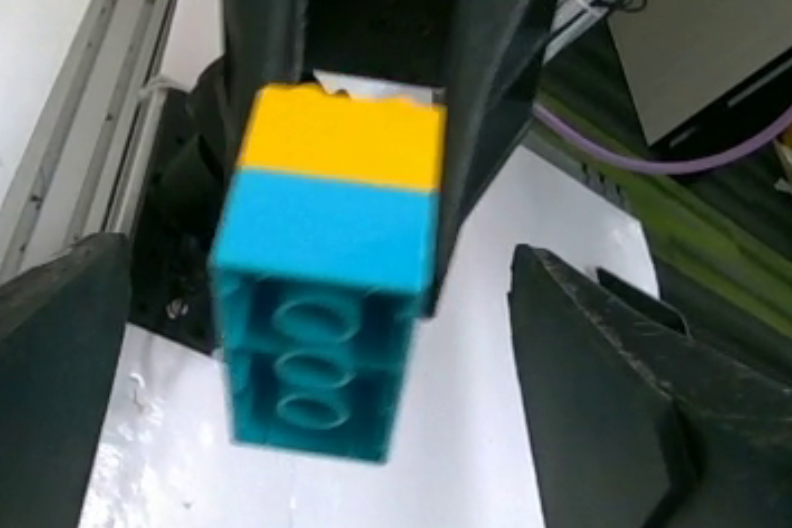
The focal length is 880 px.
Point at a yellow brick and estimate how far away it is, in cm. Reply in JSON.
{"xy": [312, 133], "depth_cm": 15.0}
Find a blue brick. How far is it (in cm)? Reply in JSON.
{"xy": [321, 262], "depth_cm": 13.2}
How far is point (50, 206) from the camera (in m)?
0.543
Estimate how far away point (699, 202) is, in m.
3.636
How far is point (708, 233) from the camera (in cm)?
351.4
